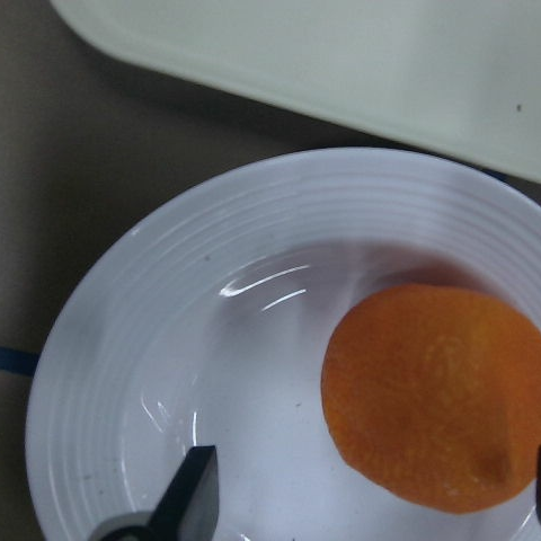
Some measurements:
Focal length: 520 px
**Question:** From the fingertips, how would one move along the gripper's axes to arrive at the orange at (442, 395), in centimeters?
**Answer:** right 2.0 centimetres / up 2.2 centimetres / back 0.3 centimetres

**Question:** What is the forward (approach-axis) distance from the jaw tips to the plate at (139, 339), in centimeters?
**Answer:** 1.6 centimetres

**Question:** how far is the plate at (139, 339) off the gripper centerline, left or right, in centimeters?
**Answer:** left 7.6 centimetres

**Question:** vertical distance from gripper axis to the plate at (139, 339) (end-effector frame), in centimeters?
**Answer:** up 3.4 centimetres

